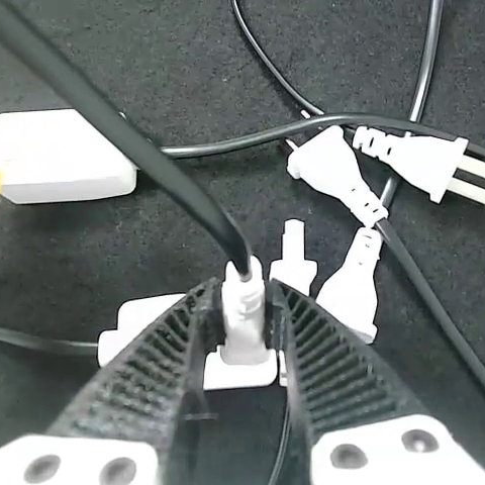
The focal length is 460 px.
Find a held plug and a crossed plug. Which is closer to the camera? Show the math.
Held plug: pixel (240, 327), depth: about 12.1 cm
Crossed plug: pixel (329, 167), depth: about 16.2 cm
Compare the depths: 12.1 < 16.2
Closer to the camera: held plug
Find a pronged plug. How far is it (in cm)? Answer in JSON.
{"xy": [415, 156], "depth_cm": 16.0}
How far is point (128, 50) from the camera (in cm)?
19.6
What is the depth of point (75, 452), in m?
0.073
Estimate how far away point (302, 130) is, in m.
0.171
